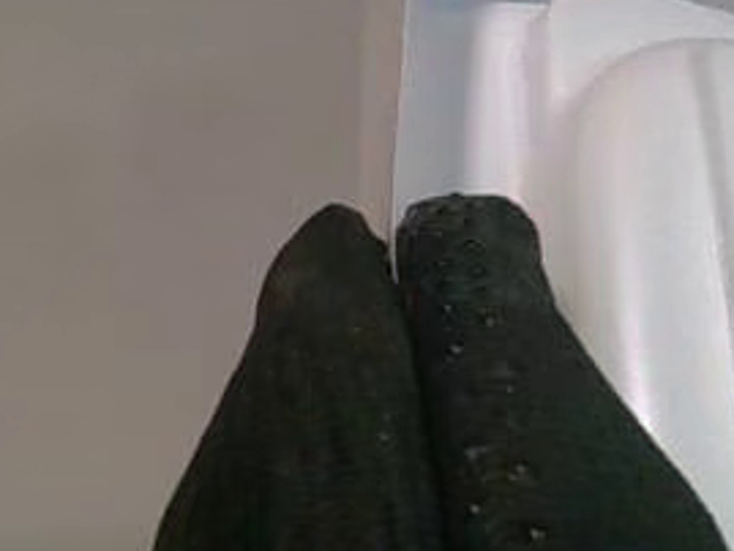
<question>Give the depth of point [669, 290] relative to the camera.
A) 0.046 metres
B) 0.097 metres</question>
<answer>B</answer>
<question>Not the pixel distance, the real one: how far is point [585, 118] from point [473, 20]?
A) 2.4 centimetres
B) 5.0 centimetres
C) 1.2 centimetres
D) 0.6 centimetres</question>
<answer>A</answer>
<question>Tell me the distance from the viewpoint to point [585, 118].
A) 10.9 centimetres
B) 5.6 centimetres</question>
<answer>A</answer>
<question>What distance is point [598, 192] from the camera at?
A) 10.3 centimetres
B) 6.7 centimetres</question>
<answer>A</answer>
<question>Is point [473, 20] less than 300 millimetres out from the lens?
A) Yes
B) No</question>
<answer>A</answer>
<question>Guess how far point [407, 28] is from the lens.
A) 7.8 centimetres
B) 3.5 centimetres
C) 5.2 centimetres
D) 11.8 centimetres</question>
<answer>D</answer>
